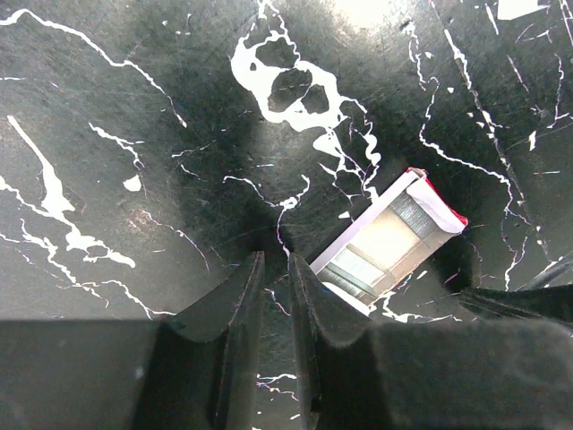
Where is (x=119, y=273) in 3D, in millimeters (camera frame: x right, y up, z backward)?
(-64, -22, -139)

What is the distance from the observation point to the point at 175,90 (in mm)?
109

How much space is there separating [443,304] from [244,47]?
169mm

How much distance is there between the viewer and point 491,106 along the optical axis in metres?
0.136

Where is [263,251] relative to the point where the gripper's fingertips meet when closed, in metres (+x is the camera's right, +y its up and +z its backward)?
(-0.005, 0.004, 0.003)

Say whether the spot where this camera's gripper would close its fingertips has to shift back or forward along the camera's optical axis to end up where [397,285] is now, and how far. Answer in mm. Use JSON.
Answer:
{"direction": "forward", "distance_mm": 29}

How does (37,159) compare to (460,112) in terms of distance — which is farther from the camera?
(460,112)

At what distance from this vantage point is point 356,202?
0.480ft

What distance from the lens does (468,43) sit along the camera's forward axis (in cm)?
12.1

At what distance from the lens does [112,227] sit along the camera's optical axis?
12.8 cm

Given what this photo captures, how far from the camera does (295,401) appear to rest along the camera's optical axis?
212mm

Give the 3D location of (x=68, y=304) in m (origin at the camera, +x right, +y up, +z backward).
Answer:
(-0.086, -0.035, -0.141)

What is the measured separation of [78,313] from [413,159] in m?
0.152

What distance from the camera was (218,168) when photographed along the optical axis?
0.412 feet

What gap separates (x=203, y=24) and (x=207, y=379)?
3.74 inches

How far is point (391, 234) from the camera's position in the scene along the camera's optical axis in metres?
0.155

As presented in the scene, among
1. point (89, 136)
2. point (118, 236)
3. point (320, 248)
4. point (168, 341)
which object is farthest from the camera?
point (320, 248)

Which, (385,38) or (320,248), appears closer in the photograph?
(385,38)

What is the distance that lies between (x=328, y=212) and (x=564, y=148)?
11.2cm

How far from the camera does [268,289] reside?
0.160 metres

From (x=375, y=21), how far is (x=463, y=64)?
0.039 m

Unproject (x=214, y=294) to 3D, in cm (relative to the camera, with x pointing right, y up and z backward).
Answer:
(-1.8, -2.1, -9.7)

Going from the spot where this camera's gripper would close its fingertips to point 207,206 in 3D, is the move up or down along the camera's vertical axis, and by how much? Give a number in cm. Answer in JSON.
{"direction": "up", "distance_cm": 2.2}

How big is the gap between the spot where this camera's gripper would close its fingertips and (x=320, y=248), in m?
0.021

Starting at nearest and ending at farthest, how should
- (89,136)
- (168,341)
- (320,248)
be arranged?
(168,341)
(89,136)
(320,248)

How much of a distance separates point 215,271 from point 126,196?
0.157 feet
